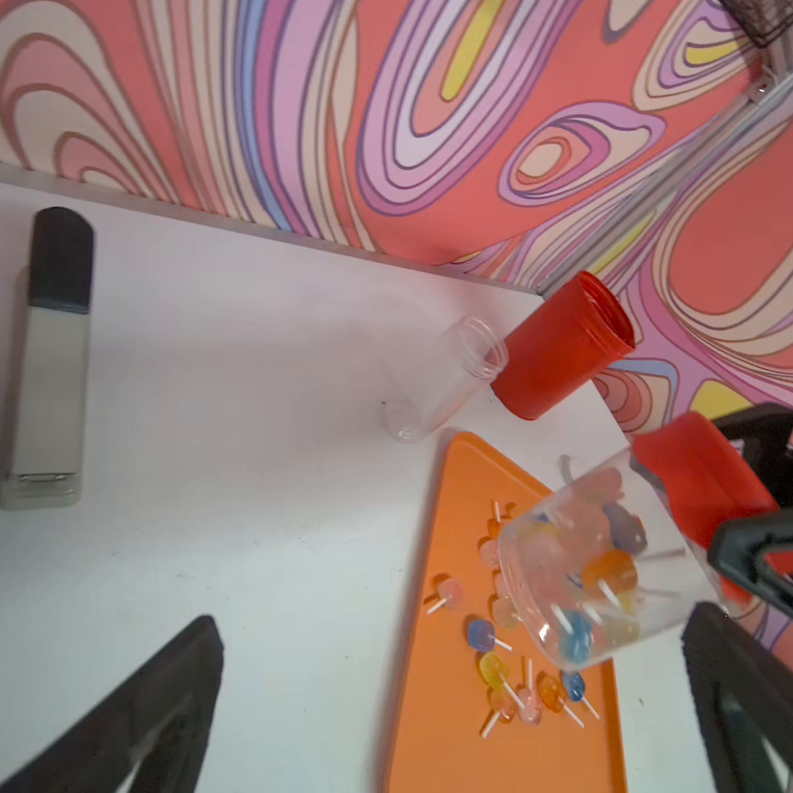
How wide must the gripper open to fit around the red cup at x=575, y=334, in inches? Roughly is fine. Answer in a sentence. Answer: A grasp on the red cup at x=575, y=334 requires a jaw opening of about 4 inches.
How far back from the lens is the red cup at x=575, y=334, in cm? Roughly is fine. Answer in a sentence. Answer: The red cup at x=575, y=334 lies at roughly 48 centimetres from the camera.
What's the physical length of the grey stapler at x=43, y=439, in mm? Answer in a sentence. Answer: A ruler laid along the grey stapler at x=43, y=439 would read about 152 millimetres.
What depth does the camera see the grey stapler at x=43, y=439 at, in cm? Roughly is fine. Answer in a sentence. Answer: The grey stapler at x=43, y=439 appears at a camera distance of 21 centimetres.
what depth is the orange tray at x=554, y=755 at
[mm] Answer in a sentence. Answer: From the lens, the orange tray at x=554, y=755 is about 336 millimetres away.
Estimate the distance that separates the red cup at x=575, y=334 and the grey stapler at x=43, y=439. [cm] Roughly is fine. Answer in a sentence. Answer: The actual distance between the red cup at x=575, y=334 and the grey stapler at x=43, y=439 is close to 44 centimetres.
